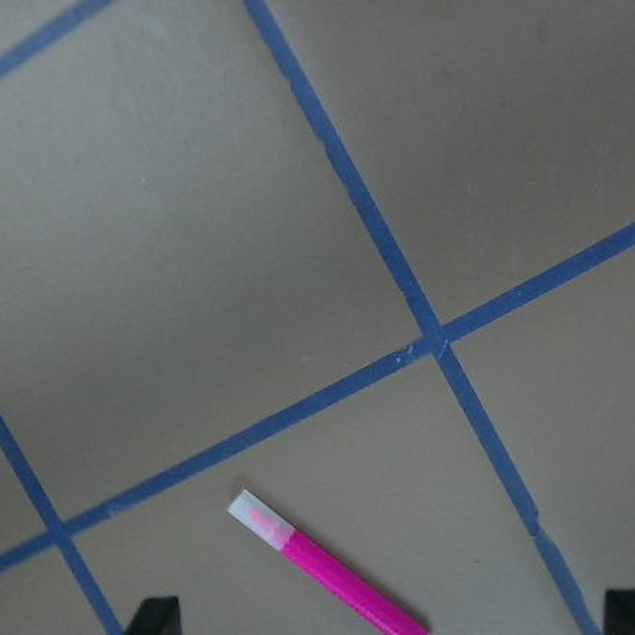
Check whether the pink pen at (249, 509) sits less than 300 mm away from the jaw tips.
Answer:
Yes
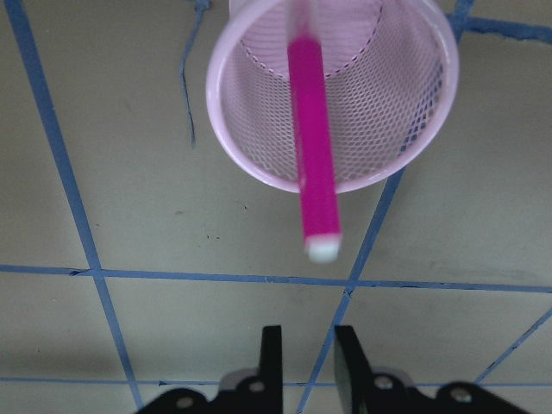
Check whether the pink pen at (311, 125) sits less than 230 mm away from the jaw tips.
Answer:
Yes
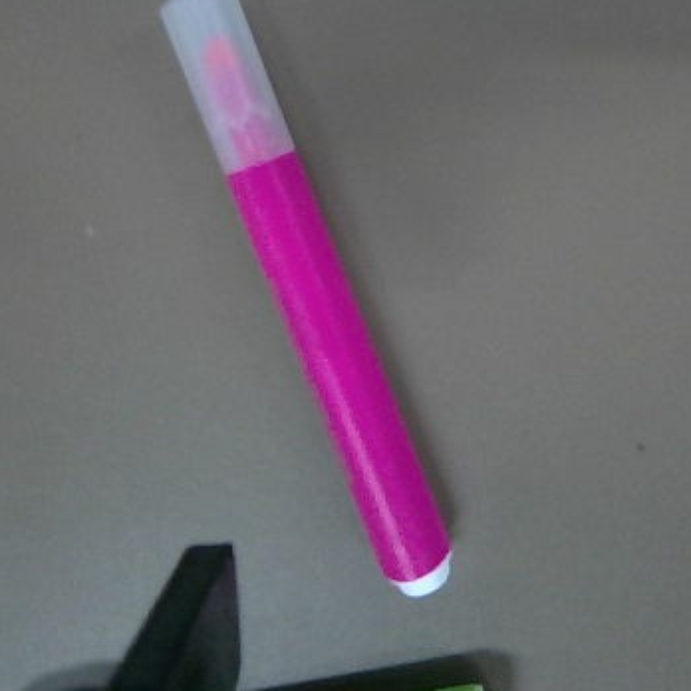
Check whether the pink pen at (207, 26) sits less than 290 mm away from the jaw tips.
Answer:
Yes
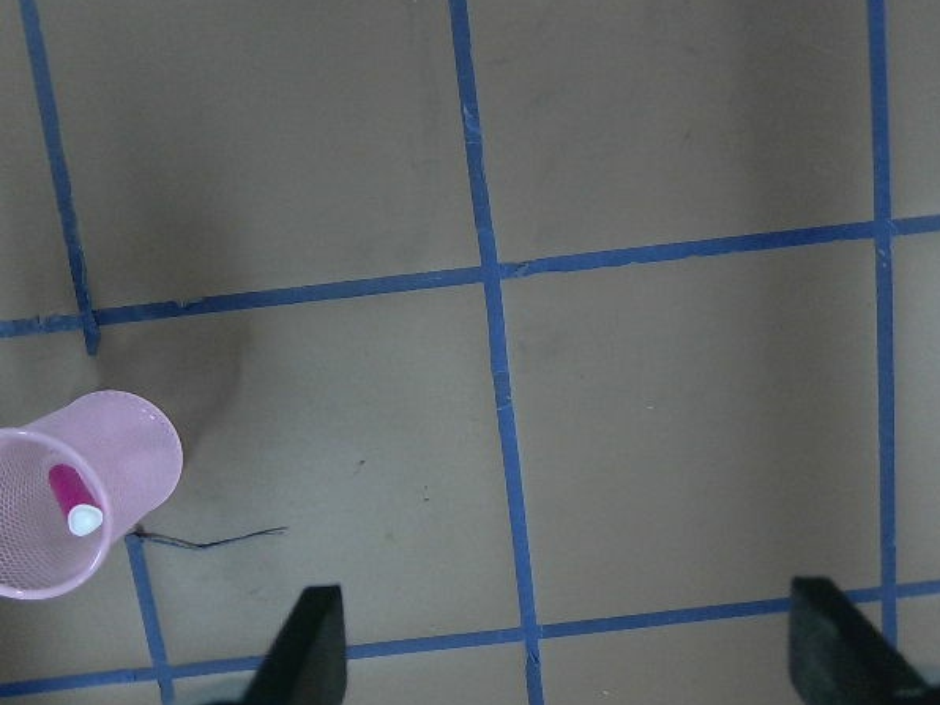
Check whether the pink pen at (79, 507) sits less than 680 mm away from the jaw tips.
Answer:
Yes
